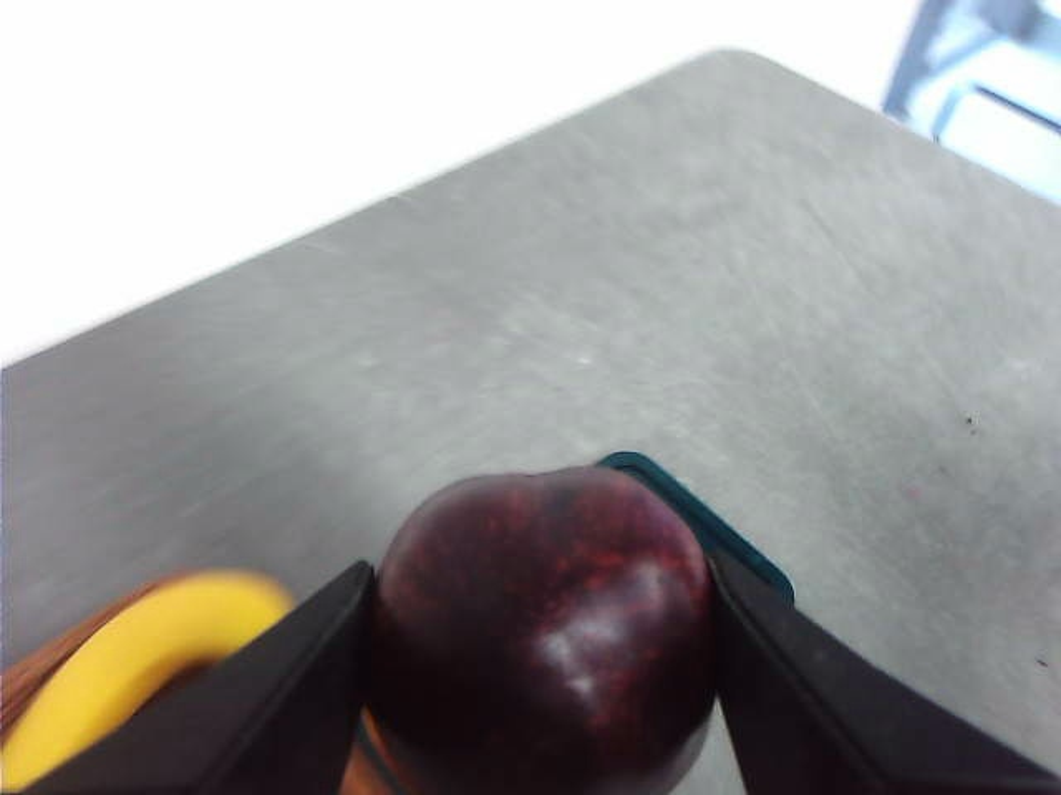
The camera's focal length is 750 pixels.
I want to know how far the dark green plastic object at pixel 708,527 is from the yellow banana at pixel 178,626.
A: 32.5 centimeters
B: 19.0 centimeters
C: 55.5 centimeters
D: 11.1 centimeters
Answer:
A
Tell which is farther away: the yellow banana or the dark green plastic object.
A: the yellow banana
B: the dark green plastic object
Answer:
B
